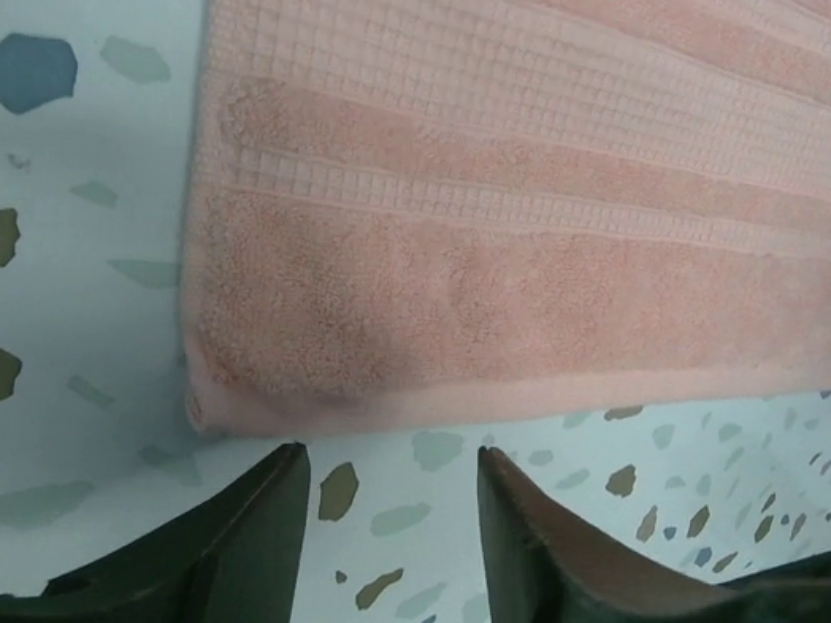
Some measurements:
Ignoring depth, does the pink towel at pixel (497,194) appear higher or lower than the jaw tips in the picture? higher
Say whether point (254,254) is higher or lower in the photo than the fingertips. higher
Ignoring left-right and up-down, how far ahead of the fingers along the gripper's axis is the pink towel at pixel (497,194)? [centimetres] ~6.0 cm
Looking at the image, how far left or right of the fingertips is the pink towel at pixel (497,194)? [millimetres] 28 mm right
